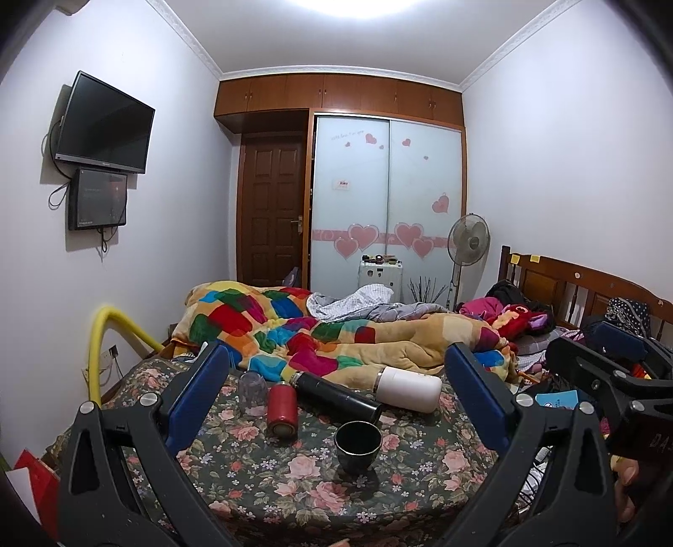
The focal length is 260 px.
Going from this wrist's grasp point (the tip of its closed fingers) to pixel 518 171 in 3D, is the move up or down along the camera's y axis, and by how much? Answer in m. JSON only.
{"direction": "up", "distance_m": 0.757}

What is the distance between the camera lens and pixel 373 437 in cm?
35.4

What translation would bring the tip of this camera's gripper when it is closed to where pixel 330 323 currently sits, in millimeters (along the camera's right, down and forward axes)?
(-28, 194, 985)

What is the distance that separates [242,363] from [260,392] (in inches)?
13.28

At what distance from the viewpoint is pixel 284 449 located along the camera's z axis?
1.279 ft

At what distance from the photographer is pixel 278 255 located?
3038 millimetres

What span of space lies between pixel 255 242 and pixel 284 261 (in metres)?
0.42

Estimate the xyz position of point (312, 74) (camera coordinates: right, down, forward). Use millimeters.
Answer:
(-245, -1993, 2056)

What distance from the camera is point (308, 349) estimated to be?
2.882ft

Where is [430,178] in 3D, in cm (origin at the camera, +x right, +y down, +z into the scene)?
(91.3, -90.7, 229.6)

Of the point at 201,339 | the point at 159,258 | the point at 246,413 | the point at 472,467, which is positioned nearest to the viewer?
the point at 472,467

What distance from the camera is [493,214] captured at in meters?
1.85

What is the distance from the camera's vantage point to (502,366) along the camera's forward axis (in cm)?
75.7

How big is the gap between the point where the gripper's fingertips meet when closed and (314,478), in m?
0.37

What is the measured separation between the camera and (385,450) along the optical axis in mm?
393

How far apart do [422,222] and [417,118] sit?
3.525ft

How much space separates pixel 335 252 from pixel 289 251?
31.41 inches

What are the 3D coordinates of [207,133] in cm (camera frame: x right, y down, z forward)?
(-128.8, -137.0, 207.9)

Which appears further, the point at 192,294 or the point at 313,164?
the point at 313,164

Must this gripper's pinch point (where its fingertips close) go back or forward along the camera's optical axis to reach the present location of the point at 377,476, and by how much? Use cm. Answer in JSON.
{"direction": "forward", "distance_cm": 20.4}

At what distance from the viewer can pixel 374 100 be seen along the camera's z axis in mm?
2126

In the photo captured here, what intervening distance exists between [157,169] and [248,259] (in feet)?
5.75

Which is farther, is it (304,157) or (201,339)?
(304,157)

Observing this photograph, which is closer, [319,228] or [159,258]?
[159,258]

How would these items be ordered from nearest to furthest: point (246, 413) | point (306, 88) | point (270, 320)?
point (246, 413), point (270, 320), point (306, 88)

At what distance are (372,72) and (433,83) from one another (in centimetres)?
65.4

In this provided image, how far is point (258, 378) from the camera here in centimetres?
49.4
